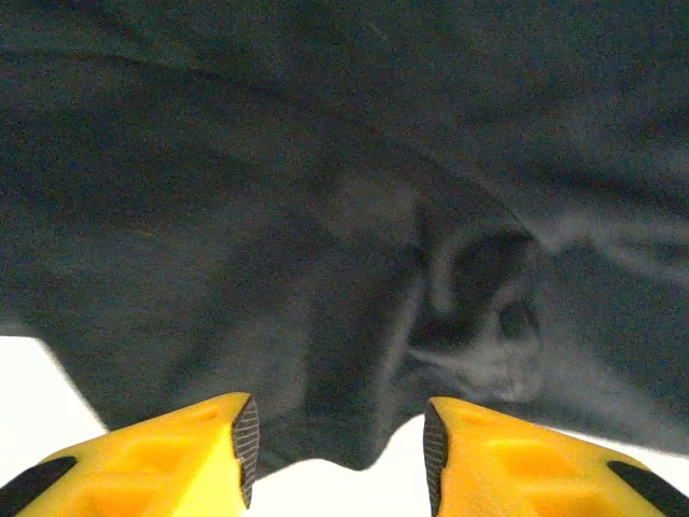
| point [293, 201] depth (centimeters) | 15.7 |
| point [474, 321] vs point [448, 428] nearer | point [448, 428] |
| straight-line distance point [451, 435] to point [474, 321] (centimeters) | 10.7 |
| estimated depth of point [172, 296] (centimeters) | 16.2 |
